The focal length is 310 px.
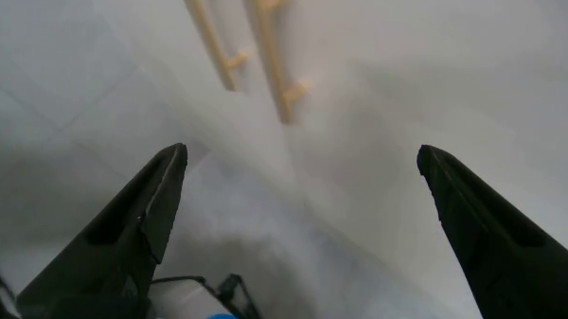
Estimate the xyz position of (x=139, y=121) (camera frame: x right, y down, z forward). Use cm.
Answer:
(-32.9, -8.6, 70.6)

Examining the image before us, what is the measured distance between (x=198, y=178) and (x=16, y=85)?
504 millimetres

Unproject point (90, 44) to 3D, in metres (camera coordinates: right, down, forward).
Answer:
(-0.346, -0.205, 0.551)

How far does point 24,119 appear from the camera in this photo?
53.6 centimetres

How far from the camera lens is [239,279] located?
0.803 meters

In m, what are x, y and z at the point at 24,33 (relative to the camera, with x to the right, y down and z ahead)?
(-0.401, -0.195, 0.475)

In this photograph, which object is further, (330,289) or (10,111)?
(330,289)

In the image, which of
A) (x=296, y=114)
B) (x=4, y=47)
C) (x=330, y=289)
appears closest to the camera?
(x=296, y=114)

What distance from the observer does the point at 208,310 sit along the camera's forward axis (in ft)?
2.356

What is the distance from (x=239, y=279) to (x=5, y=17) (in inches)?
27.39

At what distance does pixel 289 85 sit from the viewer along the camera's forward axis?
27.1 centimetres

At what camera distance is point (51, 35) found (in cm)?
50.1

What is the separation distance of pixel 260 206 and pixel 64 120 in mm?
491

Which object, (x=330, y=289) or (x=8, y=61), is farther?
(x=330, y=289)

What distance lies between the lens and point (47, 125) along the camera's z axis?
0.568 metres

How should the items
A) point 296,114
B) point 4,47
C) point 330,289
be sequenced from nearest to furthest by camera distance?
point 296,114 < point 4,47 < point 330,289

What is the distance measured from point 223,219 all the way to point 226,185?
0.330 ft

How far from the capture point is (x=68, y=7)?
49.9cm

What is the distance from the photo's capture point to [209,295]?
746mm

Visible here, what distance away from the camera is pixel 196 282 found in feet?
2.503

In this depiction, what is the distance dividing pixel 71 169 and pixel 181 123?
263 mm

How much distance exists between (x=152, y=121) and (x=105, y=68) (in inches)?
6.62

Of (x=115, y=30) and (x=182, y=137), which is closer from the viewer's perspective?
(x=115, y=30)
